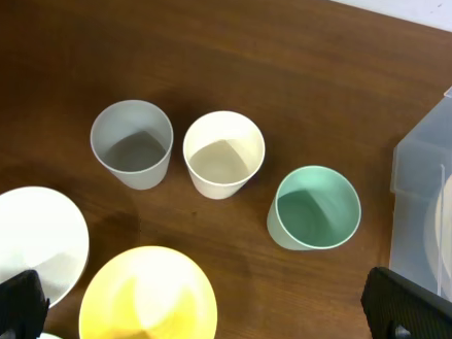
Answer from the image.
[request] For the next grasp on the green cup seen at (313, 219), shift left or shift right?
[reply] The green cup seen at (313, 219) is positioned to the gripper's right.
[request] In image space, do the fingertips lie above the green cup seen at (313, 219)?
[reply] No.
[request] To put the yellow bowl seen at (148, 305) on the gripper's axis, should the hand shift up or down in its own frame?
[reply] In the gripper's frame, the vertical direction toward the yellow bowl seen at (148, 305) is down.
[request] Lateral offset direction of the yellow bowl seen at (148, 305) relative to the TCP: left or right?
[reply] To line up with the yellow bowl seen at (148, 305), the gripper must shift left.
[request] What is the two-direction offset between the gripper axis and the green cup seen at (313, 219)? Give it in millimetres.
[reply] The sideways and vertical offset from the gripper's axis to the green cup seen at (313, 219) is 117 millimetres to the right and 143 millimetres down.
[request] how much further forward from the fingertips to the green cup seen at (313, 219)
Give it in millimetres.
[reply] The fingertips would draw even with the green cup seen at (313, 219) after a forward move of 239 millimetres.
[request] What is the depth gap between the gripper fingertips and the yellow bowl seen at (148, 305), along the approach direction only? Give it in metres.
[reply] The forward offset of the yellow bowl seen at (148, 305) from the gripper's fingertips along the tool axis is 0.169 metres.
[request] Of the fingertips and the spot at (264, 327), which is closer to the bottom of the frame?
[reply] The spot at (264, 327) is closer to the bottom edge than the fingertips.
